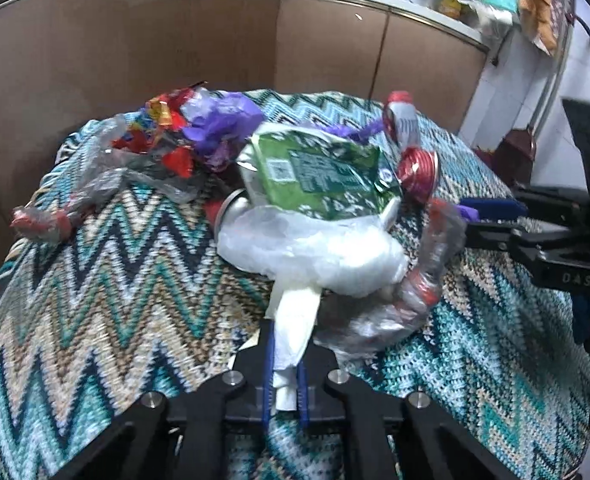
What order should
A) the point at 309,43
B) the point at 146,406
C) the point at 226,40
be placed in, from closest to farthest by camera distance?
the point at 146,406, the point at 226,40, the point at 309,43

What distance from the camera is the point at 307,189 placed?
12.9cm

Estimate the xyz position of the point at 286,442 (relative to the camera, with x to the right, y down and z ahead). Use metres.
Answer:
(-0.003, 0.088, 0.090)

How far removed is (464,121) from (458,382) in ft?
4.055

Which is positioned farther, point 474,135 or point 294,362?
point 474,135

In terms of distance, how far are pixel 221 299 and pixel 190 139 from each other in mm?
104

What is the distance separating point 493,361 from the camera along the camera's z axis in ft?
0.406

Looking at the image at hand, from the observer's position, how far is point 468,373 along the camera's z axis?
11.9 centimetres

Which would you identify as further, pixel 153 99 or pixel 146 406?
pixel 153 99

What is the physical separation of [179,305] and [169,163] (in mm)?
103

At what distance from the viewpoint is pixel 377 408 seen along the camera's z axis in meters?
0.061

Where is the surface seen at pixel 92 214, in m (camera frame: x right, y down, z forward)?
(-0.159, -0.023, 0.162)

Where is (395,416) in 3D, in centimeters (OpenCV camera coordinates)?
(3.1, 5.2, 6.1)

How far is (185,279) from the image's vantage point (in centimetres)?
14.0

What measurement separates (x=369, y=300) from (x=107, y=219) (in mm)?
188

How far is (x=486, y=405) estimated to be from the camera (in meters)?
0.104

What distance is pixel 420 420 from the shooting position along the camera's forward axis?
0.055m

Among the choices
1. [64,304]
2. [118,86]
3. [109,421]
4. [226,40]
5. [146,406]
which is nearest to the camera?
[146,406]

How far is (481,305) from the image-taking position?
154mm

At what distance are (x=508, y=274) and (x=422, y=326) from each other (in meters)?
0.126

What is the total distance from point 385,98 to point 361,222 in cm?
112.2

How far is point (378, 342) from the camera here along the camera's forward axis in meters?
0.119

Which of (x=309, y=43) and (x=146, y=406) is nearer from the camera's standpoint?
(x=146, y=406)
